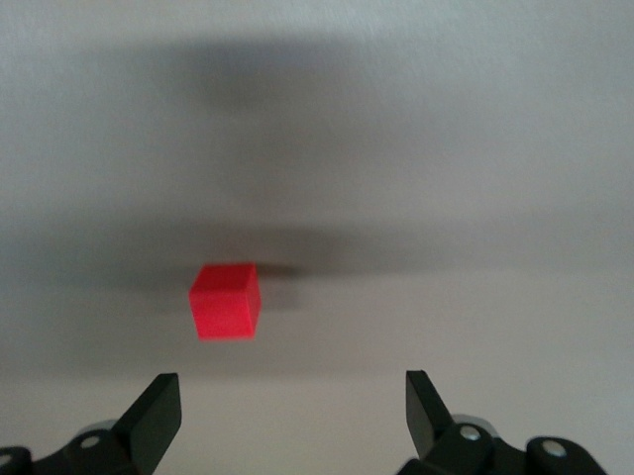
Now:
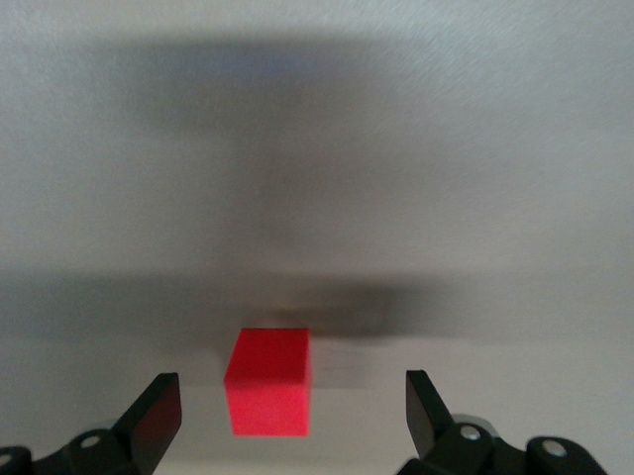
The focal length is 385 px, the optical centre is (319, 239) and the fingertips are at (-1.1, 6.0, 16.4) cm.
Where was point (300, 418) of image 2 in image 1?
[248, 323]
